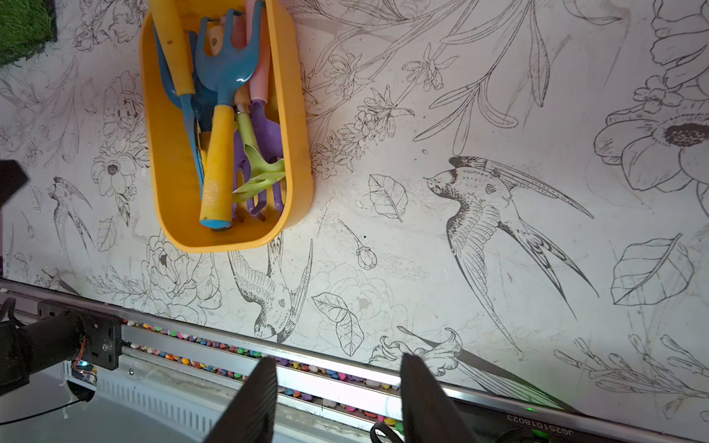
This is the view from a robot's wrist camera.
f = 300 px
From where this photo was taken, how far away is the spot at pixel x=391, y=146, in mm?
278mm.
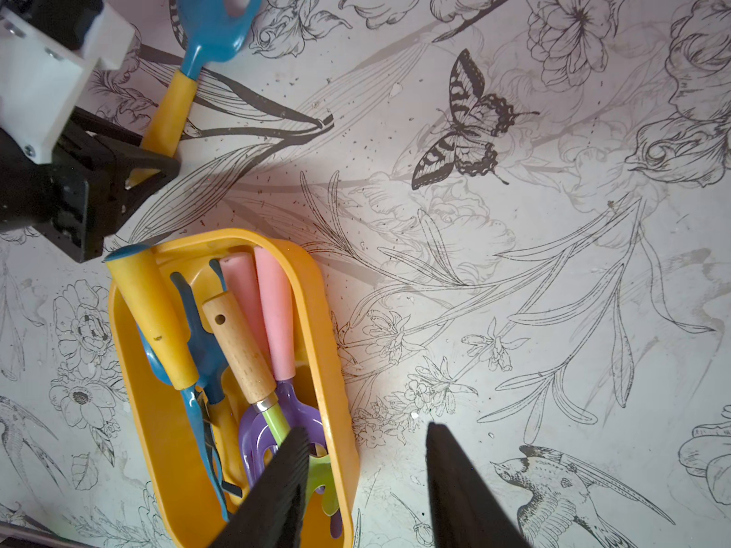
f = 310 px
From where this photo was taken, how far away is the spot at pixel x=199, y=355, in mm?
249mm.
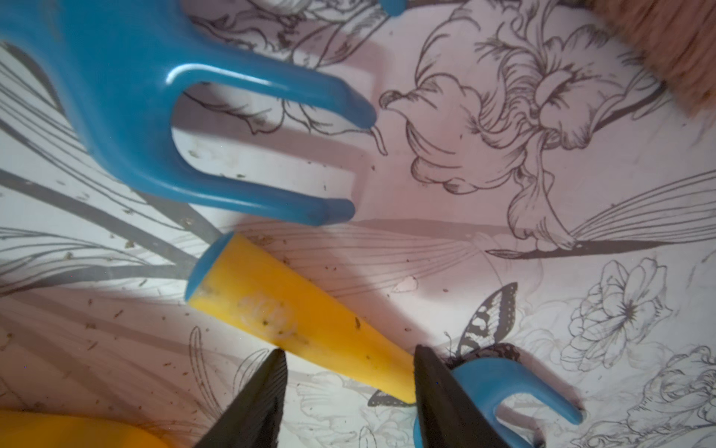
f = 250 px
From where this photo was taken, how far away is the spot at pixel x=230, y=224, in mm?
96mm.
